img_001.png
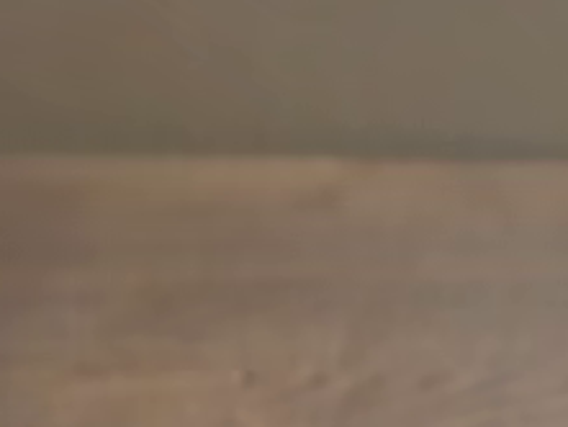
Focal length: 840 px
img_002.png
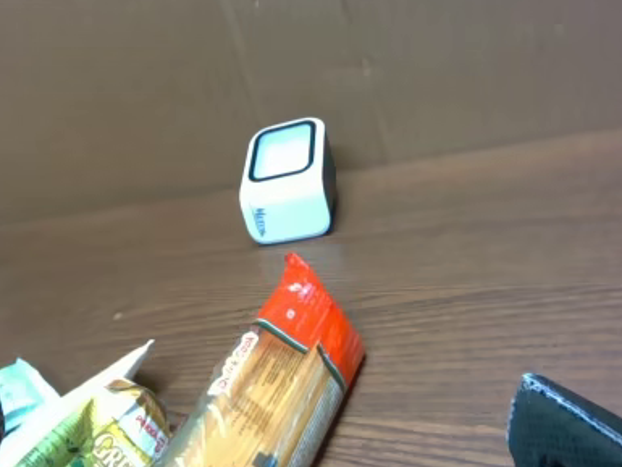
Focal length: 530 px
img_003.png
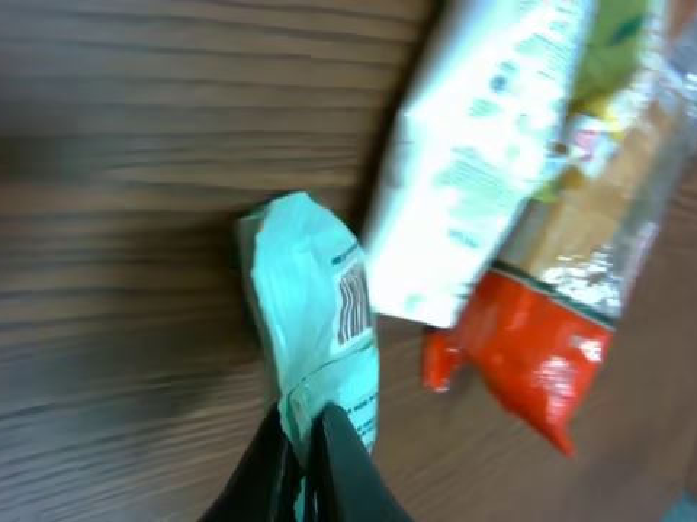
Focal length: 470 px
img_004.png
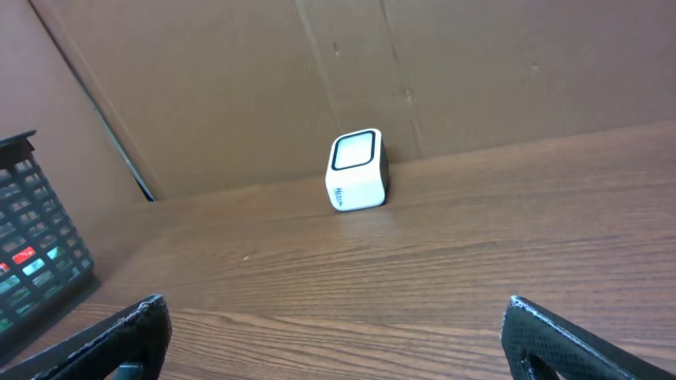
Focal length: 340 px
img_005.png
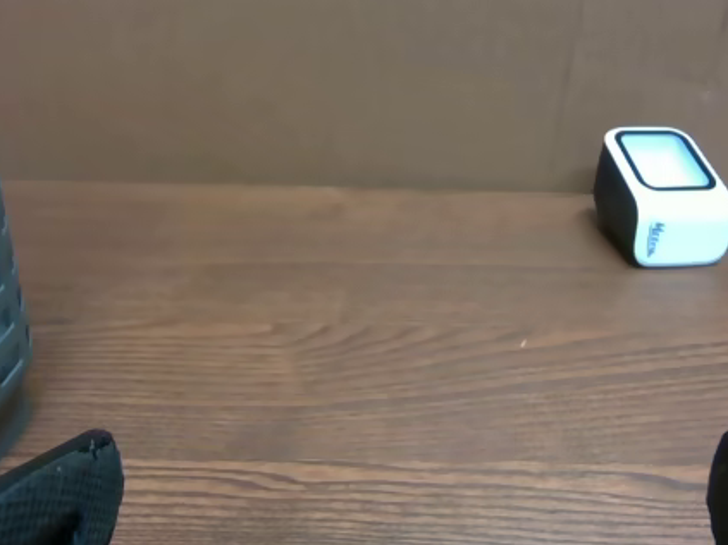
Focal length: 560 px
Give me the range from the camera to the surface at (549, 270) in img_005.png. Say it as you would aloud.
Four hundred sixty-nine millimetres
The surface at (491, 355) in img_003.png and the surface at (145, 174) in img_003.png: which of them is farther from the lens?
The surface at (491, 355) in img_003.png
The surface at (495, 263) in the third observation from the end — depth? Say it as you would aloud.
Two hundred forty-two millimetres
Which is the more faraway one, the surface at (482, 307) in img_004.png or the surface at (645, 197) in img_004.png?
The surface at (645, 197) in img_004.png
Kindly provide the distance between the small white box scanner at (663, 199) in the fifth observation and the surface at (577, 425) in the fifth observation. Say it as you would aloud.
Two hundred thirty-six millimetres
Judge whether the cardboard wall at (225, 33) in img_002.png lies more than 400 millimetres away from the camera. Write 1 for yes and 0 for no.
1
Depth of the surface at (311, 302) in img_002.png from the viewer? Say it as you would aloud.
Three hundred forty-eight millimetres
